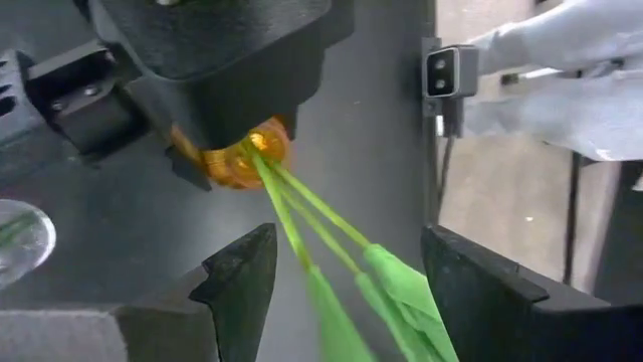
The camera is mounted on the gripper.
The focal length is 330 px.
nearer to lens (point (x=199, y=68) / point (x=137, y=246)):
point (x=199, y=68)
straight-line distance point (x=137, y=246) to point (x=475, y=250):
272mm
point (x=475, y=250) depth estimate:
83mm
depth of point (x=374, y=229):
344mm
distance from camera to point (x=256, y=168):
170mm
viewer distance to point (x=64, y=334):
34mm
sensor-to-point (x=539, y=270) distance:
1603mm
